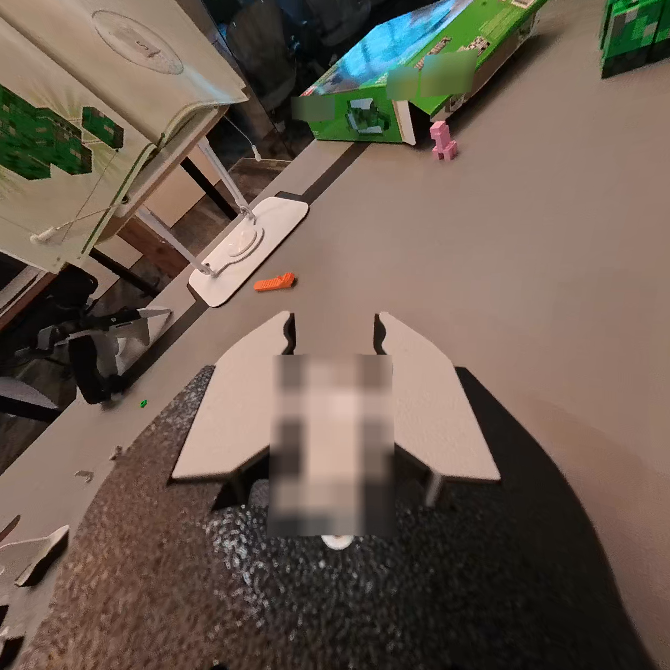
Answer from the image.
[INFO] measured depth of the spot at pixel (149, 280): 2.744 m.
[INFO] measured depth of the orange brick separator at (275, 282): 0.376 m.
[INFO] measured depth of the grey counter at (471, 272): 0.252 m.
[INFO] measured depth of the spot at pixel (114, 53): 0.298 m.
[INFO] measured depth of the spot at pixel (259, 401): 0.080 m.
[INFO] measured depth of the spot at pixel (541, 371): 0.187 m.
